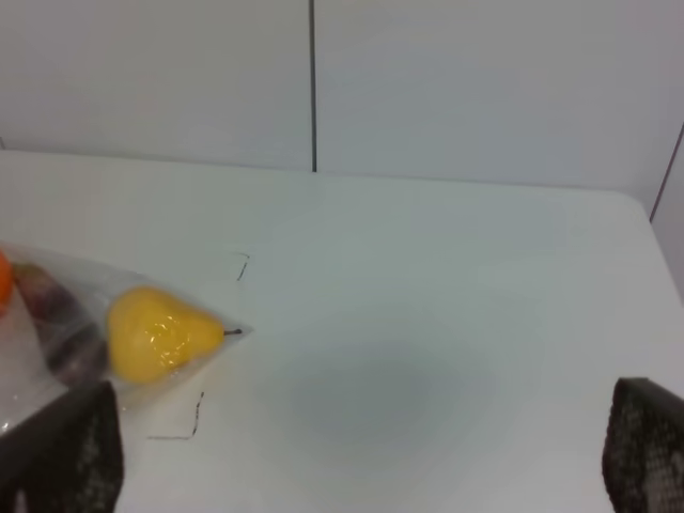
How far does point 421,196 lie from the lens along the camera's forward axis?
0.739 meters

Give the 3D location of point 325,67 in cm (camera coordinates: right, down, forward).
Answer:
(-1.6, -20.6, 68.9)

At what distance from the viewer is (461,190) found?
747 millimetres

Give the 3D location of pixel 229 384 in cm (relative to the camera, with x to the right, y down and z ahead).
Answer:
(-9.2, 10.2, 53.2)

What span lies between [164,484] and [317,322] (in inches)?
7.54

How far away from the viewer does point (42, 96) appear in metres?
0.762

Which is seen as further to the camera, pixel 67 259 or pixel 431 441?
pixel 67 259

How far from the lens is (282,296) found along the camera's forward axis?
24.09 inches

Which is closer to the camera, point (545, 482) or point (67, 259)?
point (545, 482)

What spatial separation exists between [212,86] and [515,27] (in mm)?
328

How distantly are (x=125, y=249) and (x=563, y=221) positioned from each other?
46.5cm

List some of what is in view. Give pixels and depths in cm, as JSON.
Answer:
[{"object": "pear", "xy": [159, 335], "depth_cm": 51.3}]

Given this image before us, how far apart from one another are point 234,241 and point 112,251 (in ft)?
0.406

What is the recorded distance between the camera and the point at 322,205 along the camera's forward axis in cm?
72.6

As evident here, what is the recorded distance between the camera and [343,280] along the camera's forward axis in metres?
0.628

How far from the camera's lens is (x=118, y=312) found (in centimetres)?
52.5

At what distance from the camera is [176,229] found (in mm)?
695

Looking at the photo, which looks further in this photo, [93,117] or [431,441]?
[93,117]
